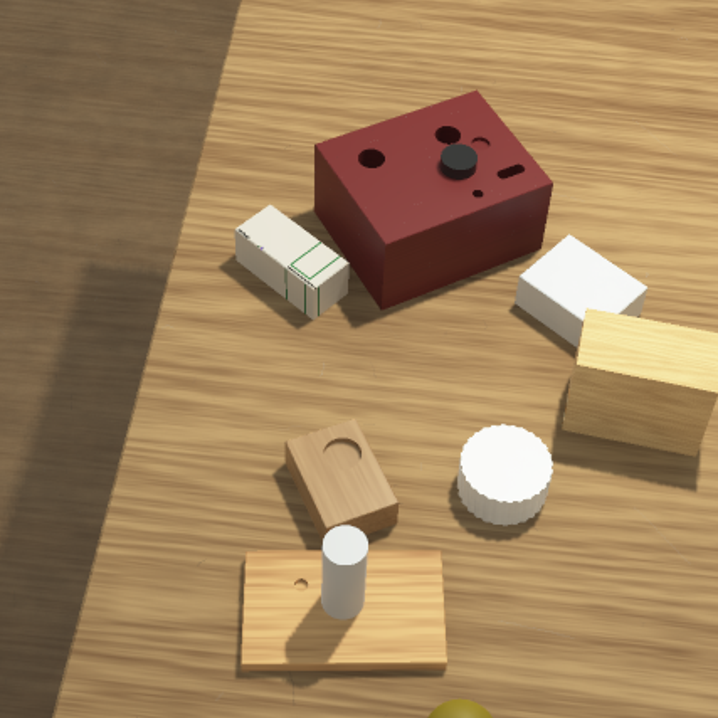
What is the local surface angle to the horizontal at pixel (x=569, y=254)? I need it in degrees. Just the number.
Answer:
0
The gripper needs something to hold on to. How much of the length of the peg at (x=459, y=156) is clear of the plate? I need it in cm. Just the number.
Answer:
1
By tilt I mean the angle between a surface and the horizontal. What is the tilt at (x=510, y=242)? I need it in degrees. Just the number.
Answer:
90
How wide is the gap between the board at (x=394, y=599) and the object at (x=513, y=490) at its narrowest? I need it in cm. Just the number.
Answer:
4
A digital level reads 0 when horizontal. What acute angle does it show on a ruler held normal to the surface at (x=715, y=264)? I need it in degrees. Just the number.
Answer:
90
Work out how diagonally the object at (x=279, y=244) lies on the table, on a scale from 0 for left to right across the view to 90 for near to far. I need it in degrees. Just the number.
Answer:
44
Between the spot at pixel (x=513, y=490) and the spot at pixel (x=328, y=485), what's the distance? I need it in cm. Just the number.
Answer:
11
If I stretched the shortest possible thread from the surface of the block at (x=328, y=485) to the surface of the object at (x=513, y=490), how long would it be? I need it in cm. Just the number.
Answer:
4
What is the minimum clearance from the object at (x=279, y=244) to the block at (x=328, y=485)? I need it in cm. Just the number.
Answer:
10
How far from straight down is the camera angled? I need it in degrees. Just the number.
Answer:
38
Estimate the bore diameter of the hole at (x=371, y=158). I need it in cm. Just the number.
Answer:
2
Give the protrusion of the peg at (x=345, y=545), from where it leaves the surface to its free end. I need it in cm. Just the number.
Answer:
6
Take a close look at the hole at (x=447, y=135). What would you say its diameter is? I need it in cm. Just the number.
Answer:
2
